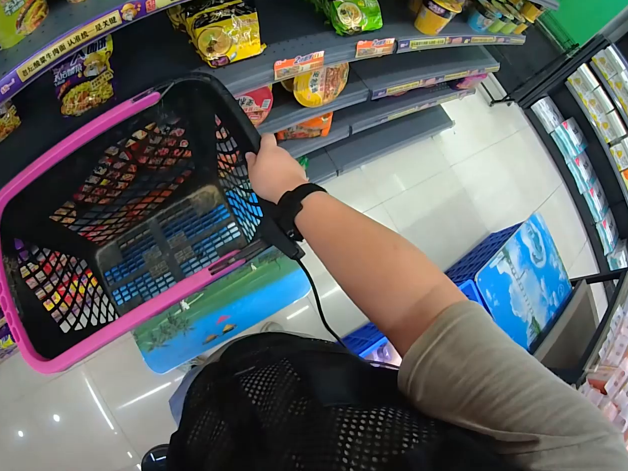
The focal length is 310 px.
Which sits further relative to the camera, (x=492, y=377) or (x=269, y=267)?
(x=269, y=267)

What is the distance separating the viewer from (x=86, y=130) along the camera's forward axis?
415mm

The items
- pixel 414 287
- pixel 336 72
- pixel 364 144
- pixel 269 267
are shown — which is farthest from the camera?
pixel 364 144

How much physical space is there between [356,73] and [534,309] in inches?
52.44

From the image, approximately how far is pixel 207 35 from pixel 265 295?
2.361 feet

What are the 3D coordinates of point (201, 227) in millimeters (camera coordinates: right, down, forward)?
(-330, -27, 867)

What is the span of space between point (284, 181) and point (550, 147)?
110.00 inches

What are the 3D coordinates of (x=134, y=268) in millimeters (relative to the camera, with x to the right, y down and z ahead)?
(-530, 92, 795)

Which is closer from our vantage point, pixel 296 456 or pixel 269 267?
pixel 296 456

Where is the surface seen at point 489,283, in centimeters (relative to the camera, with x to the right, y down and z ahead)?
(75.7, 19.5, 115.8)

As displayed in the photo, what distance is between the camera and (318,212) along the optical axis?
37.1 cm

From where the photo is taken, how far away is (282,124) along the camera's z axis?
88.9 centimetres

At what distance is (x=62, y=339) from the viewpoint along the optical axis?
0.461 m

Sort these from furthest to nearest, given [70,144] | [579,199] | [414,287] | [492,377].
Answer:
[579,199], [70,144], [414,287], [492,377]

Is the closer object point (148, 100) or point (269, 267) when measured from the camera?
point (148, 100)

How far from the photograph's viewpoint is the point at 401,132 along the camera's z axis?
1.613m

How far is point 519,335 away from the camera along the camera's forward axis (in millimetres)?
1140

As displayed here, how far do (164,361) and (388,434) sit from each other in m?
0.843

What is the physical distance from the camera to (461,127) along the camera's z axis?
1.830 metres

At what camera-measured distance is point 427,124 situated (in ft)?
5.511

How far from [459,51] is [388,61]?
1.446 ft

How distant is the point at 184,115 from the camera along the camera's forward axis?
568mm

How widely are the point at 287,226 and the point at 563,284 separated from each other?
5.544 feet
